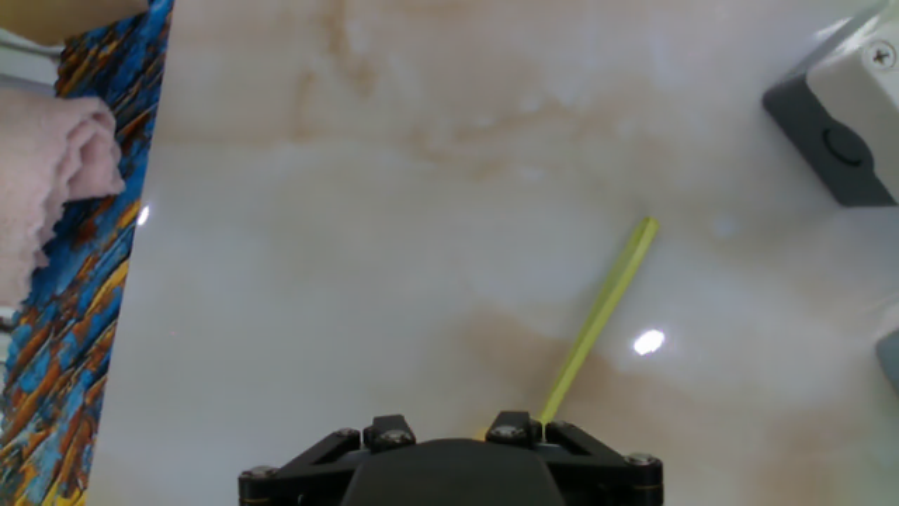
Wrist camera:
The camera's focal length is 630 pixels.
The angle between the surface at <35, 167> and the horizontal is 9°.
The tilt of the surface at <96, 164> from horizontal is 45°.
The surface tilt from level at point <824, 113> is 89°.
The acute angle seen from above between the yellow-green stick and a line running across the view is 61°.
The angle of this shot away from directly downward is 1°.
